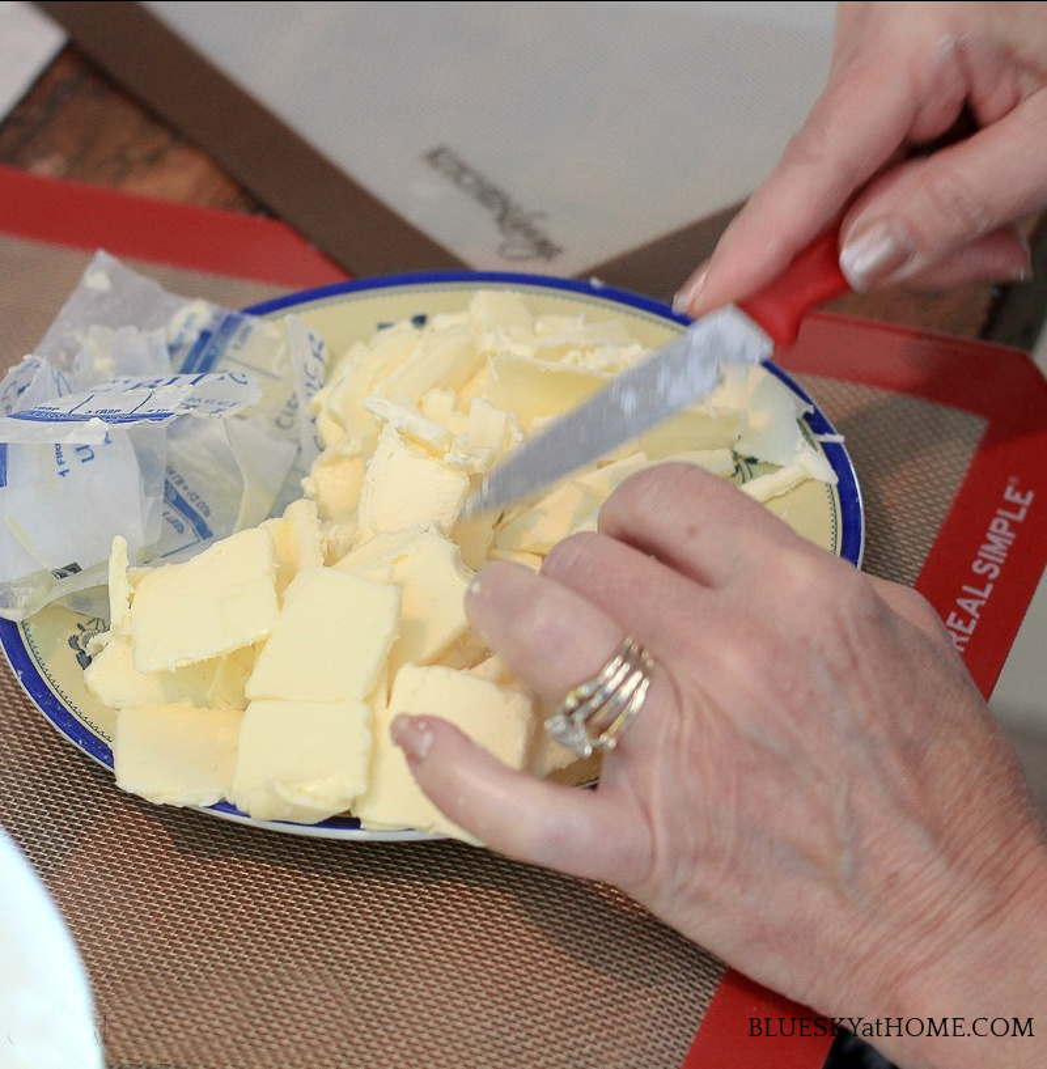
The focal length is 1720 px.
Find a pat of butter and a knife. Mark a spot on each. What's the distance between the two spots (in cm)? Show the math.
Pat of butter: pixel (457, 707), depth ≈ 37.8 cm
Knife: pixel (666, 378), depth ≈ 40.4 cm
Gap in the image plane ≈ 8.9 cm
Depth gap = 40.4 - 37.8 = 2.6 cm
Straight-line distance = √(gap in the image plane² + depth gap²) = √(8.9² + 2.6²) = 9.3 cm
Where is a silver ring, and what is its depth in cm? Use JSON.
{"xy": [603, 703], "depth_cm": 34.9}
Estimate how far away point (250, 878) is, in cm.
40.8
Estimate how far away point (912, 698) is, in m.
0.361
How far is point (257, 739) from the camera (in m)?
0.382
